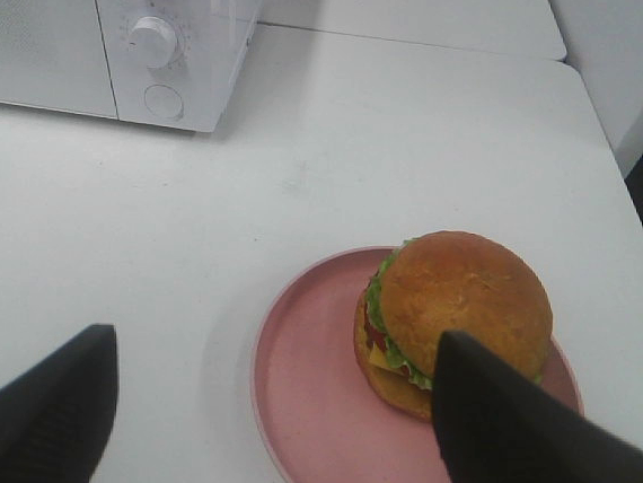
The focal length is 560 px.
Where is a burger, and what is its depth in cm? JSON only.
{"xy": [451, 315], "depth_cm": 28.9}
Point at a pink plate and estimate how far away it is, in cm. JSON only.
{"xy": [305, 412], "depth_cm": 35.4}
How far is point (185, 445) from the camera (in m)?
0.34
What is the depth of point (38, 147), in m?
0.52
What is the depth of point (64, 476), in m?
0.09
